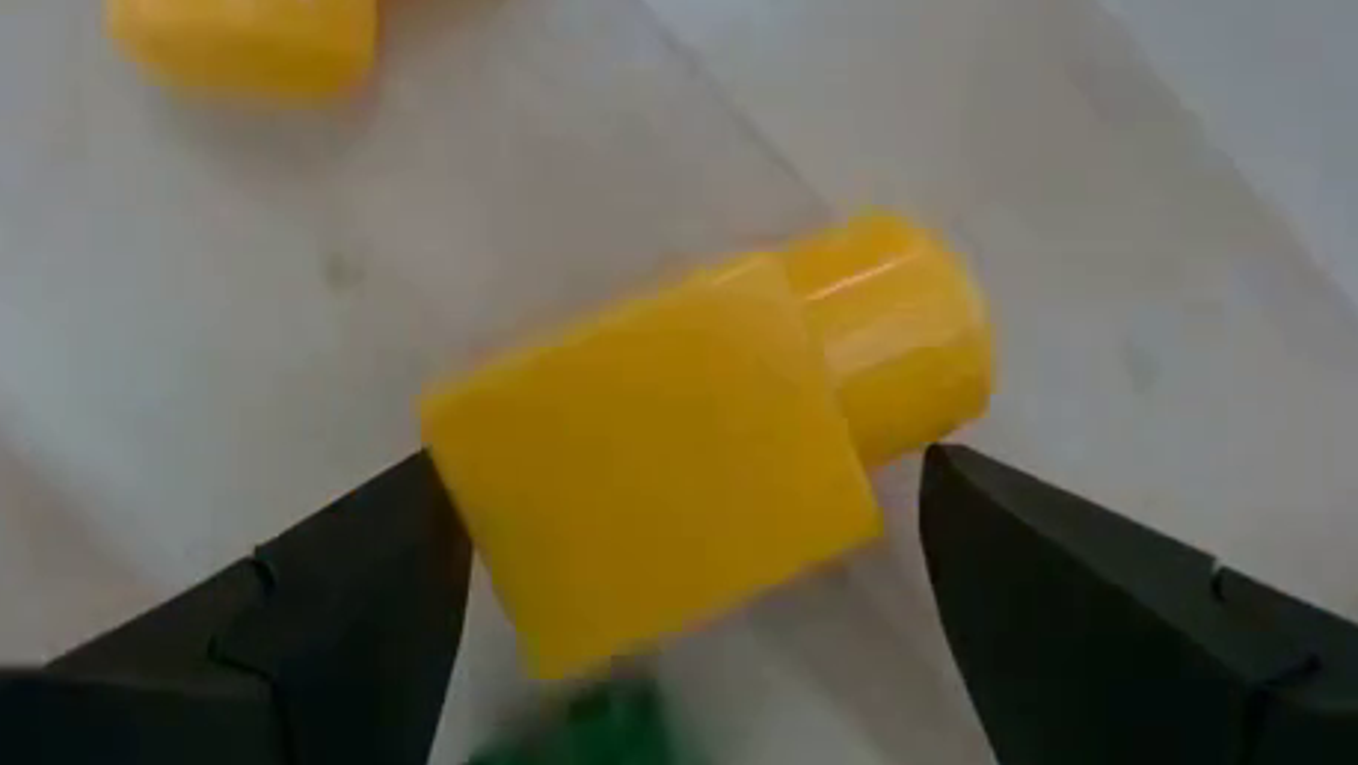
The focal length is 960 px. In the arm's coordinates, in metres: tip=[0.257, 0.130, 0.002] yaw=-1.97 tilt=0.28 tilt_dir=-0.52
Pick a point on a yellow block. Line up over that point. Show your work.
Yellow block: pixel (671, 458)
Where the gripper would land: (704, 479)
Offset right in the picture ≈ -0.005 m
Offset up in the picture ≈ 0.006 m
Picture right, in the arm's axes = (cos(yaw), sin(yaw)) = (cos(-1.97), sin(-1.97)) = (-0.389, -0.921)
Picture up, in the arm's axes = (-sin(yaw), cos(yaw)) = (0.921, -0.389)
Move = offset right × picture right + offset up × picture up = -0.005 × (-0.389, -0.921) + 0.006 × (0.921, -0.389) = (0.007, 0.002) m
Goal = tip + move = (0.257, 0.130) + (0.007, 0.002) = (0.264, 0.132) m
Distance to move = √(0.007² + 0.002²) = 0.007 m
Lined up already (within 0.02 m)? 0.007 < 0.02, so yes
